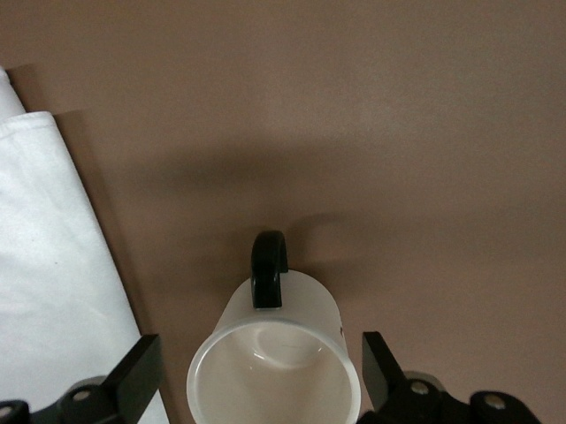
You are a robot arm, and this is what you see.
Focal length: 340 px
The mug vs the spot at <416, 368>, which is nearer the lens? Tell me briefly. (Use "missing" if it's out of view.) Pretty sure it's the mug.
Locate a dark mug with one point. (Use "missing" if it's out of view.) missing
